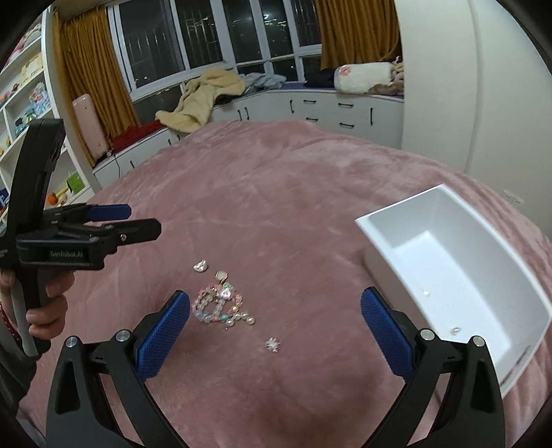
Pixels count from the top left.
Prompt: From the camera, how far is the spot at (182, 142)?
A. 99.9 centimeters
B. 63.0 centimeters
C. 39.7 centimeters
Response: A

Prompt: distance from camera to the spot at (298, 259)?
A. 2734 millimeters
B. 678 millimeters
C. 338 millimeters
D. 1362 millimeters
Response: C

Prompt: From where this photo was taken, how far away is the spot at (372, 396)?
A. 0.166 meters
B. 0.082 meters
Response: A

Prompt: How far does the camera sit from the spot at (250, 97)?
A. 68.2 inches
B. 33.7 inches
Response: A

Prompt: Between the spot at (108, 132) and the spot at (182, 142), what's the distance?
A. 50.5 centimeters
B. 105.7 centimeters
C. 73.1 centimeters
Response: B

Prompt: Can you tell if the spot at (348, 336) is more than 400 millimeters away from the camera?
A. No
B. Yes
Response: A

